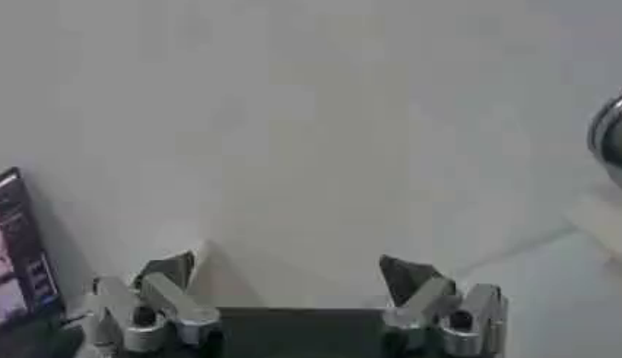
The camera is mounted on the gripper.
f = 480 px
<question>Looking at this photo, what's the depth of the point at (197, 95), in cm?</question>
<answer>around 70.3cm</answer>
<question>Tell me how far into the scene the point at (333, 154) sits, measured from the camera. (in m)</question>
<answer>around 0.704m</answer>
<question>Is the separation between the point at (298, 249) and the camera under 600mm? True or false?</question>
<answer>false</answer>
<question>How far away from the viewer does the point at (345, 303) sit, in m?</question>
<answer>around 0.770m</answer>
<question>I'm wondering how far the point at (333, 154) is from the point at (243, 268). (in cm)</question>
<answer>around 23.9cm</answer>
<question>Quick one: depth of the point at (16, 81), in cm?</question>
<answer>around 73.8cm</answer>
